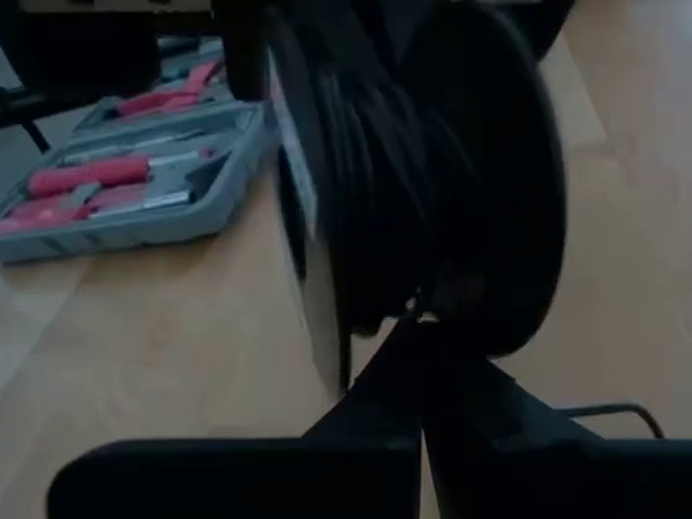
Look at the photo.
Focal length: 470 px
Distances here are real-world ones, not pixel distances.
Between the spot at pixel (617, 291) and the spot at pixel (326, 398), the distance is 11.6cm.
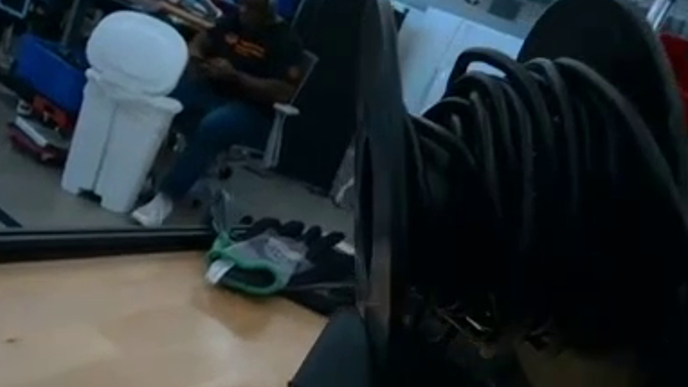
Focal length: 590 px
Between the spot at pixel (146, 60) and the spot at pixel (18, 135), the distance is 104.5cm.
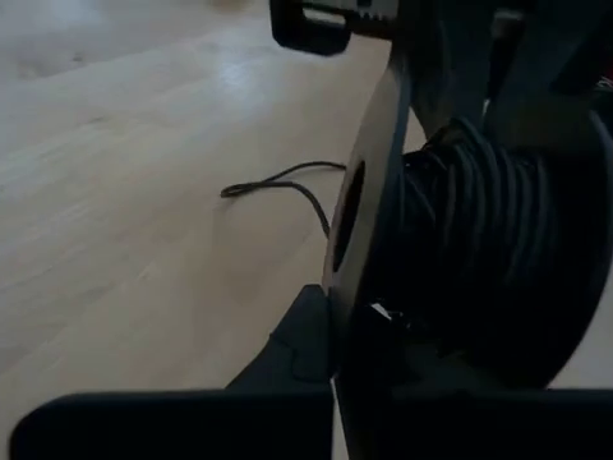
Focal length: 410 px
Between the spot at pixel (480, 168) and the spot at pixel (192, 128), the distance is 19.7cm.
